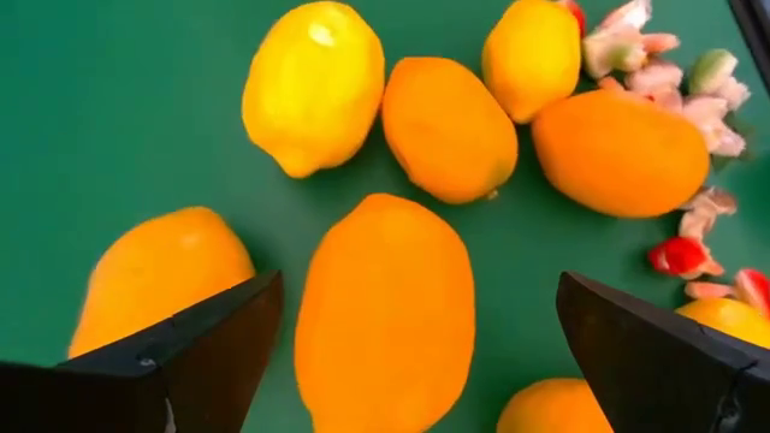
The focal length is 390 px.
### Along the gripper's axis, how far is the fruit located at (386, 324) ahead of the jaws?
17 mm

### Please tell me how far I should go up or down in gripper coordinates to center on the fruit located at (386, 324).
down by 24 mm

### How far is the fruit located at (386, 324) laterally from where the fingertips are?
left by 11 mm

